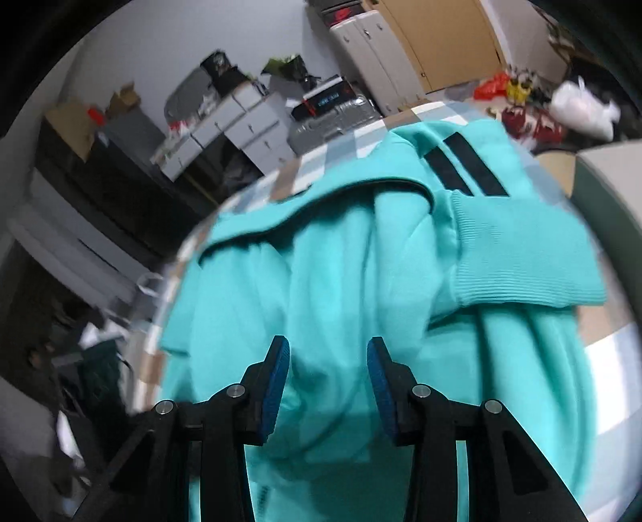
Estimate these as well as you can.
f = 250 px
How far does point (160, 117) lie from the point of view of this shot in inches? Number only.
52.2
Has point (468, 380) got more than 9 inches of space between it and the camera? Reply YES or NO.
NO
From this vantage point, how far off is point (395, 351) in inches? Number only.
5.0
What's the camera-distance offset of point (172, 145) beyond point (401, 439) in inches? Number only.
46.1
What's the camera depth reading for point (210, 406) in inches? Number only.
2.6
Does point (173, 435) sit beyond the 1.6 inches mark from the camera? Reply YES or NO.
YES
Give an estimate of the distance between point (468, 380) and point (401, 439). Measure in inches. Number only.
2.9
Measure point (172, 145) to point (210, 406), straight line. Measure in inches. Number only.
70.8
